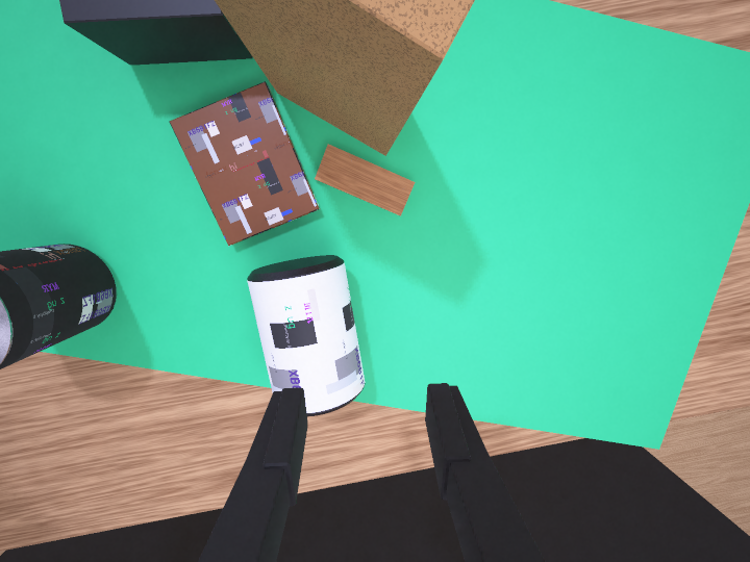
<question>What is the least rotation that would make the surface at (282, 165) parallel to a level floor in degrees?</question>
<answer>0</answer>
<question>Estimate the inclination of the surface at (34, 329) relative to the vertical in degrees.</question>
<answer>0</answer>
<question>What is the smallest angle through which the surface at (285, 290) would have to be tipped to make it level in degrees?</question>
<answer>5</answer>
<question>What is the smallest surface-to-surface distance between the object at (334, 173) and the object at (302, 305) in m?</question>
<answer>0.052</answer>
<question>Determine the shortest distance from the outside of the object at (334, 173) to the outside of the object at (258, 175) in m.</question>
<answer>0.006</answer>
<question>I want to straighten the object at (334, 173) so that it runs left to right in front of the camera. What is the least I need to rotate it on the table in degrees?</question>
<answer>23</answer>
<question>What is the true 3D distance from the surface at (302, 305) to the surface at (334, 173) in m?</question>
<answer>0.117</answer>
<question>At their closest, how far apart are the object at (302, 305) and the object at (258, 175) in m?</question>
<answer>0.027</answer>
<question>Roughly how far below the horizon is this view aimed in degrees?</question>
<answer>79</answer>
